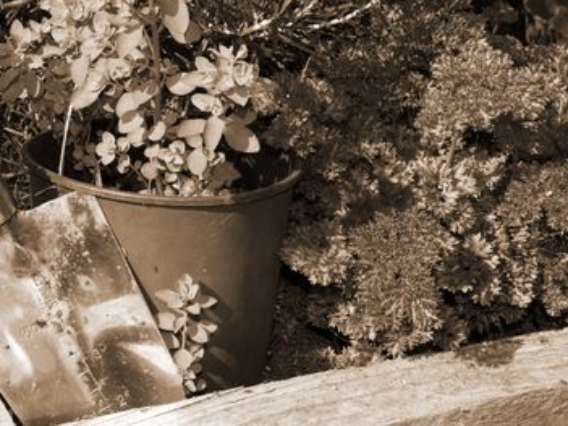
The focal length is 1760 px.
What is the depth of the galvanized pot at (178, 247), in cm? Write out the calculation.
Edges: (30, 178), (298, 178)
Physical size ≈ 12.7 cm
Size in pixels = 298 - 30 = 268 px
Distance from the camera = focal length × physical size / size in pixels = 1760 × 12.7 / 268 = 83.4 cm
